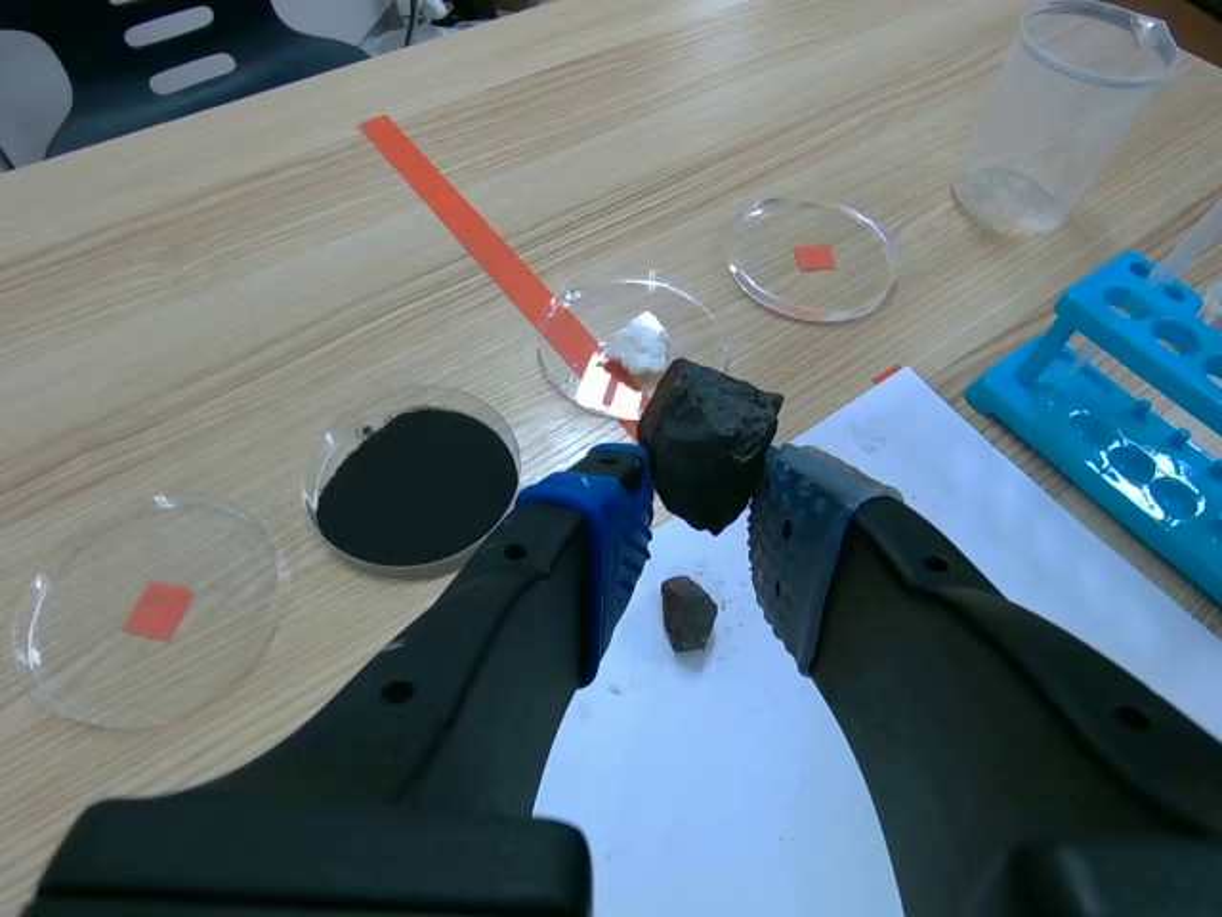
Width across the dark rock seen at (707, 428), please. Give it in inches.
1.0in
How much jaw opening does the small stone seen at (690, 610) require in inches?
0.8in
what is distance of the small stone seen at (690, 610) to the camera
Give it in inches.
10.5in
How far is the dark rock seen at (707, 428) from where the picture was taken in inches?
5.3in
